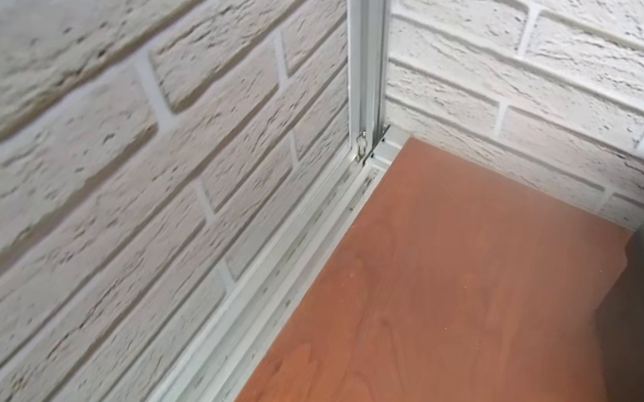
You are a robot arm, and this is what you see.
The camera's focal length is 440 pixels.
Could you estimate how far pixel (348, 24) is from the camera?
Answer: 47.2 cm.
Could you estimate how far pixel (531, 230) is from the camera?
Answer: 44.0 cm.
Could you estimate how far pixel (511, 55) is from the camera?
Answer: 43.4 cm.
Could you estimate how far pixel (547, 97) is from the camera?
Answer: 43.2 cm.
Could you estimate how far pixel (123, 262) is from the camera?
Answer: 32.3 cm.
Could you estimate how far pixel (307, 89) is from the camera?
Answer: 45.3 cm.
